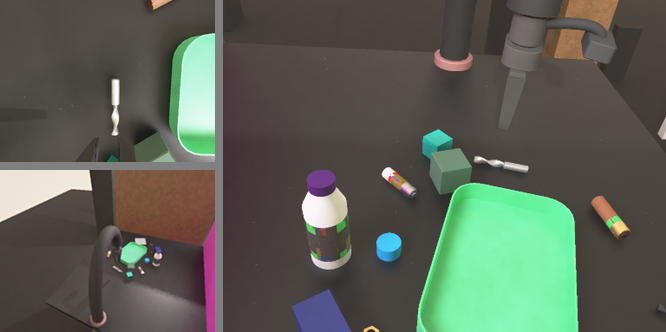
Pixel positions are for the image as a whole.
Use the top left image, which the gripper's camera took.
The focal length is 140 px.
Could you estimate how far the point at (x=203, y=152) is from the camera in millimeters? Answer in a sentence.
Answer:
The picture puts the point at (x=203, y=152) at a depth of 205 mm.
How far does the point at (x=169, y=141) lie from the point of view of this shot in millimeters? Tell me briefly.
Answer:
The point at (x=169, y=141) is at a depth of 236 mm.
Does the point at (x=135, y=137) lie beyond 500 mm of the camera?
Answer:
no
